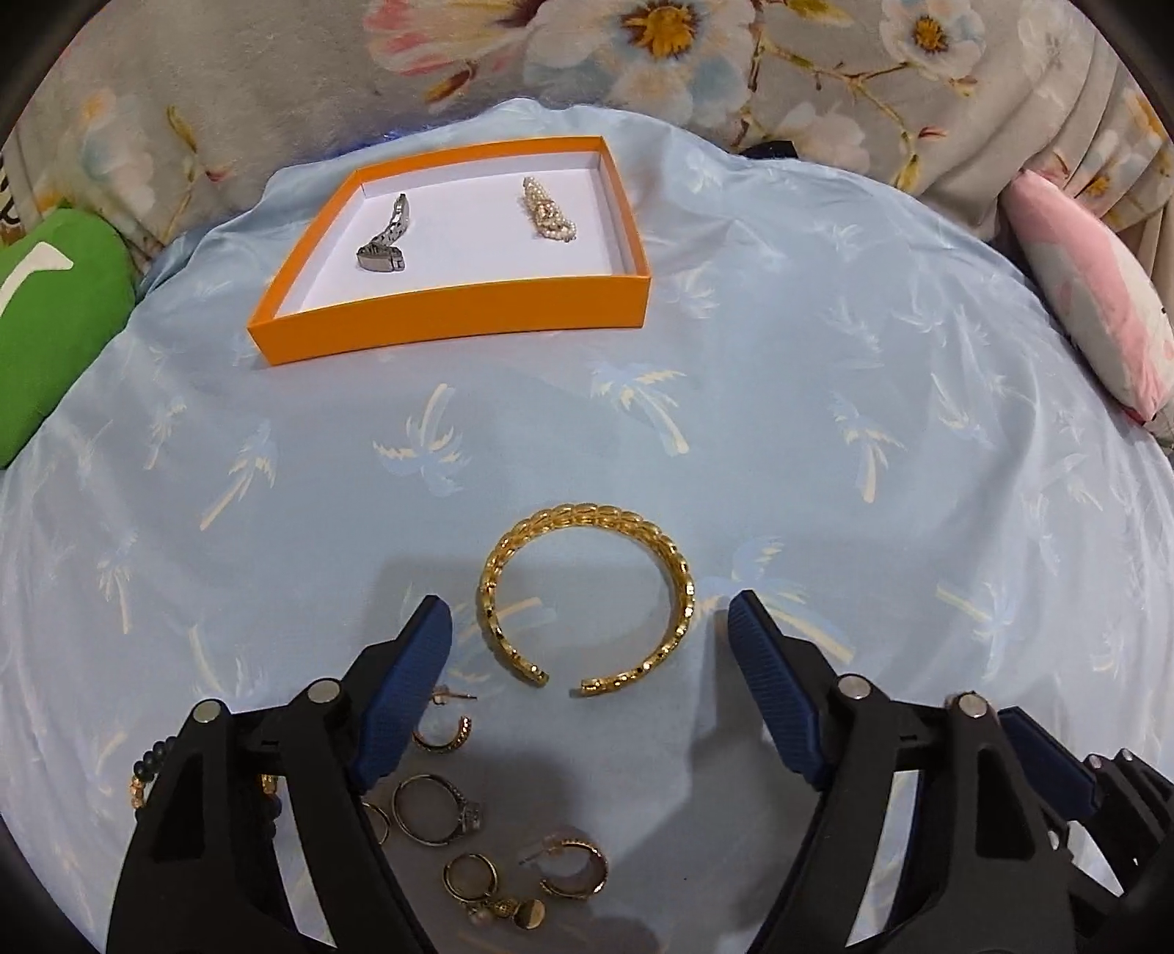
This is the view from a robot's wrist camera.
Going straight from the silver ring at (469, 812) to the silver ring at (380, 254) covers 28.2 centimeters.
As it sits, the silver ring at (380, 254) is 3.7 centimeters tall.
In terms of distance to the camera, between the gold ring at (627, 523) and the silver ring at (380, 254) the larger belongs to the silver ring.
